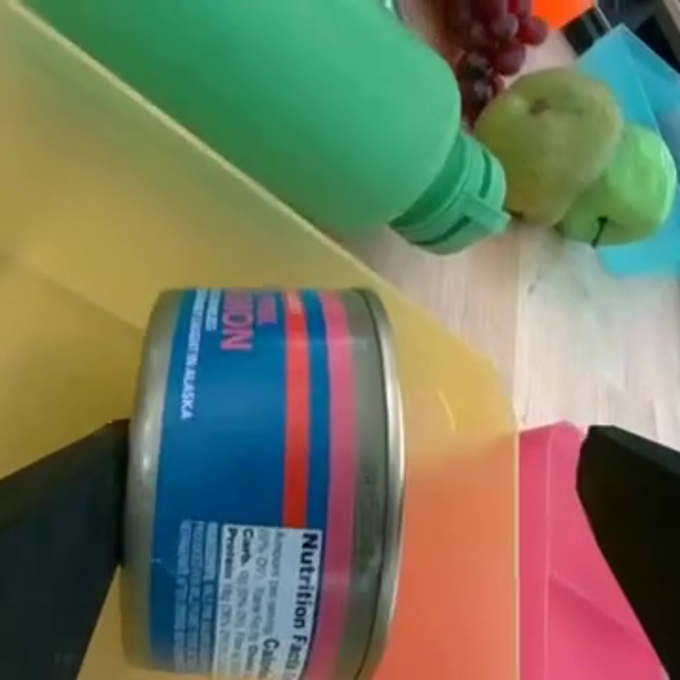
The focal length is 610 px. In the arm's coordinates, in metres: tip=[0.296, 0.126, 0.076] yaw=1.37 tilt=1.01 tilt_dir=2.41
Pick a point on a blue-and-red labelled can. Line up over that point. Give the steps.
Blue-and-red labelled can: pixel (257, 480)
Going straight down, the gripper lands at: (354, 445)
Offset right in the image ~ -0.022 m
Offset up in the image ~ -0.009 m
Image right, in the arm's axes = (cos(yaw), sin(yaw)) = (cos(1.37), sin(1.37)) = (0.199, 0.980)
Image up, in the arm's axes = (-sin(yaw), cos(yaw)) = (-0.980, 0.199)
Move = offset right * image right + offset up * image up = -0.022 * (0.199, 0.980) + (-0.009) * (-0.980, 0.199) = (0.004, -0.023) m
Target = tip + move = (0.296, 0.126) + (0.004, -0.023) = (0.300, 0.103) m
Length of the move = sqrt(0.004**2 + (-0.023)**2) = 0.023 m
Lined up to begin with (within 0.02 m)? 0.023 >= 0.02, so no
